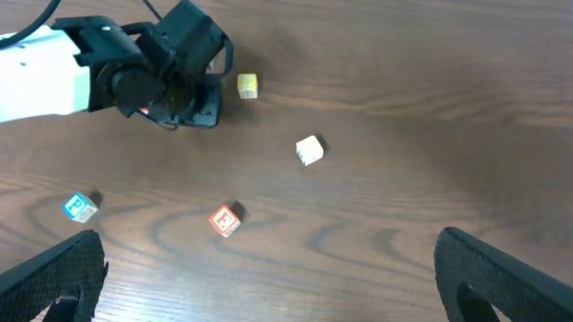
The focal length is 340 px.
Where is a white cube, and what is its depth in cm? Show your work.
Location: (81, 207)
Edge pixels: (69, 218), (88, 198)
Apparent size = sqrt((88 - 69)^2 + (218 - 198)^2) = 28 px
Actual size ≈ 3.9 cm
Depth = focal length * actual size / apparent size = 340 * 3.9 / 28 = 47.4 cm
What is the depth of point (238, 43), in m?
0.64
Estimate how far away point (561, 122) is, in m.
0.52
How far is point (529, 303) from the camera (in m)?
0.06
